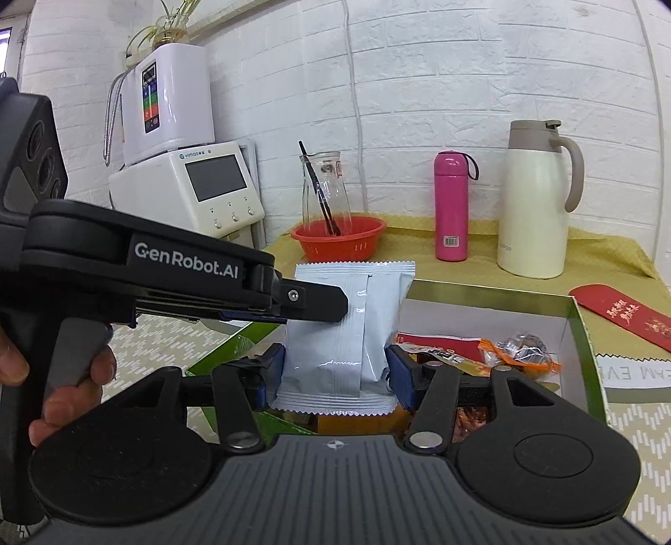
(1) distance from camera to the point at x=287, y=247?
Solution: around 71.6 centimetres
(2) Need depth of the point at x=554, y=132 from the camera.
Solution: around 36.8 centimetres
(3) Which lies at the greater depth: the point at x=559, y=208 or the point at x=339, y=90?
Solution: the point at x=339, y=90
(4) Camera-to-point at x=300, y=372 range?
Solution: around 13.4 centimetres
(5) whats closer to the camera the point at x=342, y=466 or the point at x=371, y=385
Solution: the point at x=342, y=466
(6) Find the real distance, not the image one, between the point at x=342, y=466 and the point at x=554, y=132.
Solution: around 53.5 centimetres
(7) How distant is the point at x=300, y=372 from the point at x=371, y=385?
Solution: around 3.2 centimetres
